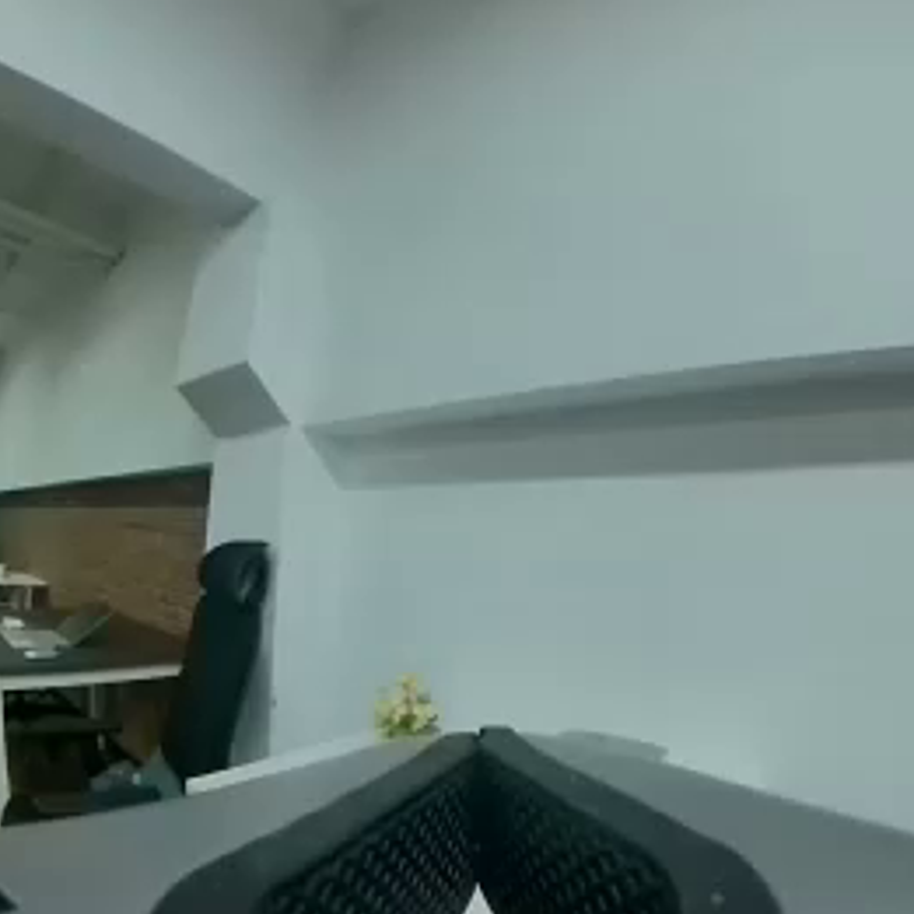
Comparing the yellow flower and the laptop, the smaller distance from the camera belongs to the yellow flower.
